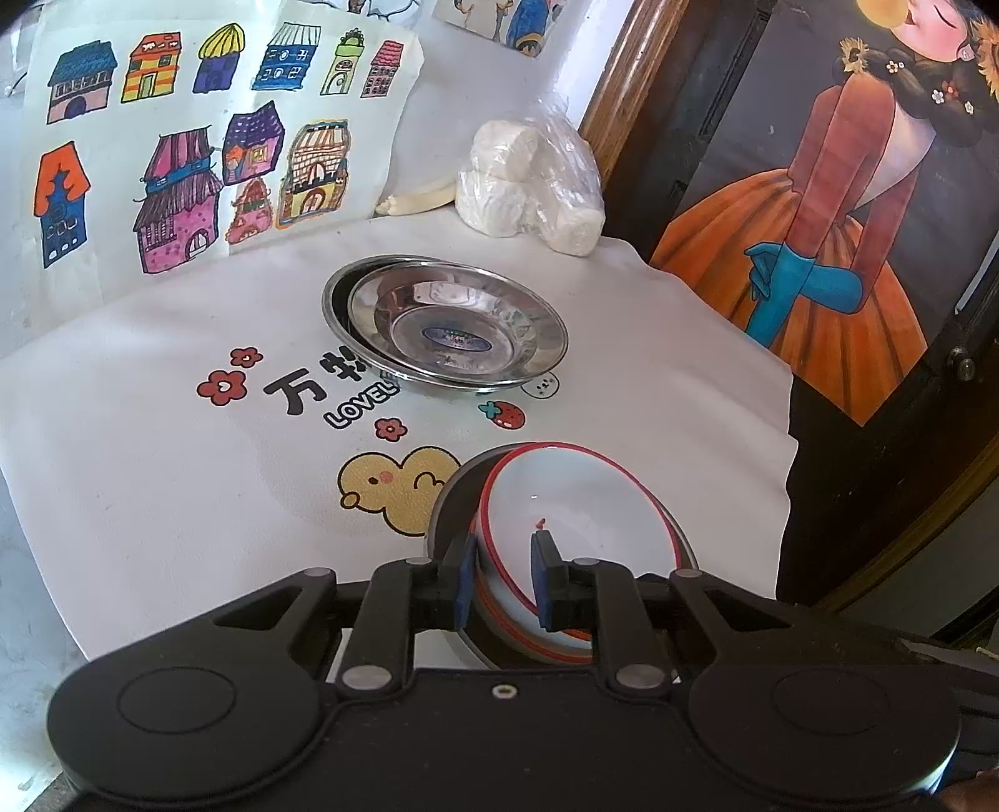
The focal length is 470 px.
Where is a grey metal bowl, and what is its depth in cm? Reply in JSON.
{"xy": [452, 322], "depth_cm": 34.9}
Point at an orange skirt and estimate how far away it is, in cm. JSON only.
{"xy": [855, 356], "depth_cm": 74.5}
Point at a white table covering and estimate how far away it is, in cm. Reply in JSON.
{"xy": [157, 503], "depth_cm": 17.7}
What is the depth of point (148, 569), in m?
0.155
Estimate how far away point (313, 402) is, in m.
0.258
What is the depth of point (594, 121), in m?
0.598
